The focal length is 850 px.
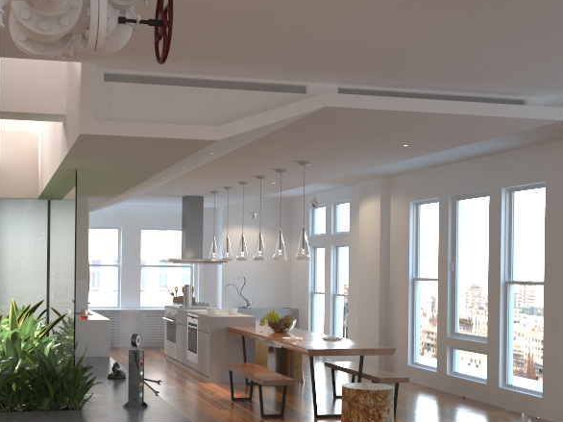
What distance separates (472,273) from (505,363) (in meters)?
1.19

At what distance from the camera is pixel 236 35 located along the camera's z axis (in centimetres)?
467

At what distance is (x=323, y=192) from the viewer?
1422 cm

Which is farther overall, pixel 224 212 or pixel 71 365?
pixel 224 212

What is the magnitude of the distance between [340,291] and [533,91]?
778 cm

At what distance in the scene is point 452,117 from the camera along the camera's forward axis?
20.4 feet

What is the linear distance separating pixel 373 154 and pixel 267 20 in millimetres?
3868

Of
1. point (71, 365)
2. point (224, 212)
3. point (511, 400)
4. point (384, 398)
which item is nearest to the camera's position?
point (71, 365)

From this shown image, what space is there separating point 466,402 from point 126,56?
6.10 meters

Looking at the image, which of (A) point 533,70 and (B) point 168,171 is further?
(B) point 168,171

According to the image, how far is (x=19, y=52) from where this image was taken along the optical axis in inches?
196

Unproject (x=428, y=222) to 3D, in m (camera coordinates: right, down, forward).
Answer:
(1.86, 0.16, 11.12)

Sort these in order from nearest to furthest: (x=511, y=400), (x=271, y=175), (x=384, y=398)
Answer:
(x=384, y=398)
(x=511, y=400)
(x=271, y=175)

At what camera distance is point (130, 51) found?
4986 millimetres

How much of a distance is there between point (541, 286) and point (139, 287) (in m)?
8.28

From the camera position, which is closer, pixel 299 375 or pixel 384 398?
pixel 384 398

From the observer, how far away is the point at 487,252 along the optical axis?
31.9 ft

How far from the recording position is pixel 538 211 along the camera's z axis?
898 centimetres

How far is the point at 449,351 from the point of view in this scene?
1031 centimetres

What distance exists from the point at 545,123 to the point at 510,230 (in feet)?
10.1

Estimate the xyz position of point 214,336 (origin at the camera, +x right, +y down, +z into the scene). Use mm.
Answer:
(-834, 1577, 10585)

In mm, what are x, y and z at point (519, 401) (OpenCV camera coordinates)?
(2431, 1958, 8907)

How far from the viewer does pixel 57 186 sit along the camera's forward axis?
871 centimetres
